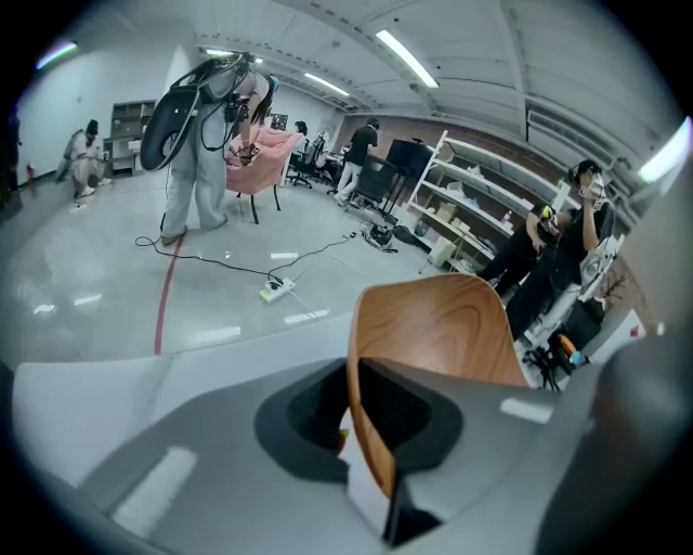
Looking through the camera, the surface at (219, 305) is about 0.63 m away.
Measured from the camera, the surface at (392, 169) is 2.01 m away.
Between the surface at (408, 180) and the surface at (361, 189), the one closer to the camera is the surface at (361, 189).
